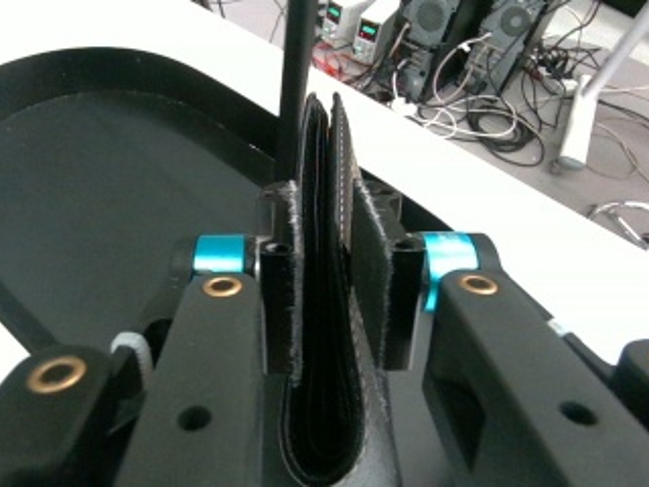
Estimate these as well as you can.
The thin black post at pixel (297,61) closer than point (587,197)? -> yes
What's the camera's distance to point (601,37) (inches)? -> 72.9
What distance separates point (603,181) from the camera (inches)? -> 53.2
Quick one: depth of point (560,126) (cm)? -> 148.4
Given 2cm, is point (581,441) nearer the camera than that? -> no
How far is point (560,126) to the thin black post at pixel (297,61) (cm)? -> 154.2
